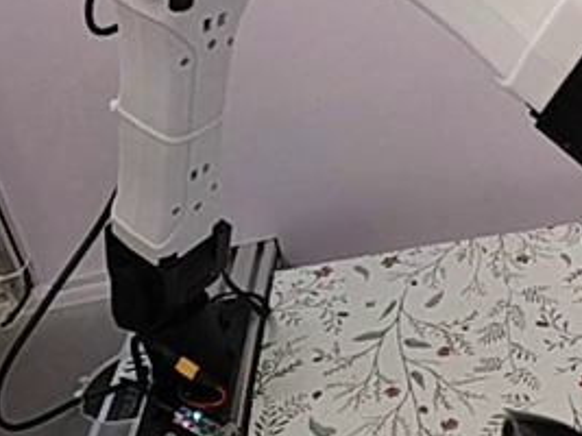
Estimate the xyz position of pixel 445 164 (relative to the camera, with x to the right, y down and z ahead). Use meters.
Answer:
(0.153, -0.055, 0.730)

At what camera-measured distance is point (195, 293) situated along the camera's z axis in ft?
1.729

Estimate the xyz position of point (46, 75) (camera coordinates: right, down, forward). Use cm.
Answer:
(-24.3, -14.5, 71.0)

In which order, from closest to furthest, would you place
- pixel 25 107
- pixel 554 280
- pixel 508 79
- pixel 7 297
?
1. pixel 508 79
2. pixel 554 280
3. pixel 25 107
4. pixel 7 297

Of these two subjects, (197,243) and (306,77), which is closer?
(197,243)

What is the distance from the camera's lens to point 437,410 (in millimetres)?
487

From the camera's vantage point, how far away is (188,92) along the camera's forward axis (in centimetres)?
40.6

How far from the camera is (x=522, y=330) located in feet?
1.792

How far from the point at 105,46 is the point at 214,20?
344 mm

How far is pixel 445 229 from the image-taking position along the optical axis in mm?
761

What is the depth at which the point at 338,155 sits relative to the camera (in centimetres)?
73.7

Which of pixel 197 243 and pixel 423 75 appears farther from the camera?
pixel 423 75

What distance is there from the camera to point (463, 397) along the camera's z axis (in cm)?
49.2

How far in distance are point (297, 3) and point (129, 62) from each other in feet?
0.997

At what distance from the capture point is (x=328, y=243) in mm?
781

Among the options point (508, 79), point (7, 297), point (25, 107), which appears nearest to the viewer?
point (508, 79)

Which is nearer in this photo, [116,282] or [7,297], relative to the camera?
[116,282]

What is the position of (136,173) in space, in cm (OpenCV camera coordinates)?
(-9.6, -2.9, 45.7)

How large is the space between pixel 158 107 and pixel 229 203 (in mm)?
358

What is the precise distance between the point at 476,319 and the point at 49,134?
46.1cm

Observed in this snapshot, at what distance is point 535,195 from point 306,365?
1.046 ft

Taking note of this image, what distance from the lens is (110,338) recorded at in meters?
0.681
